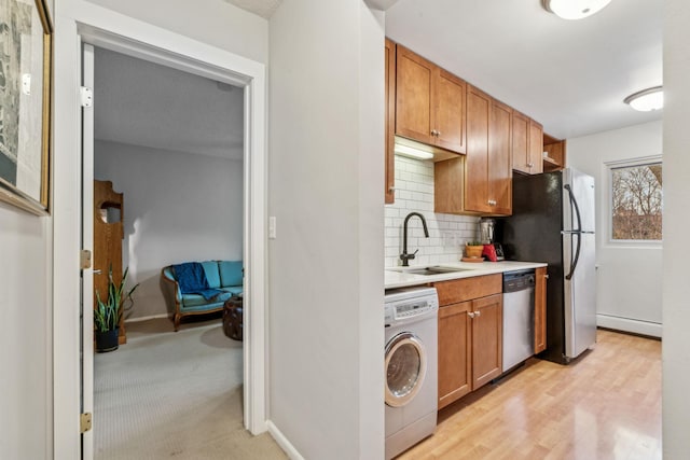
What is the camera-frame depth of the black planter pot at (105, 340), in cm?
317.8
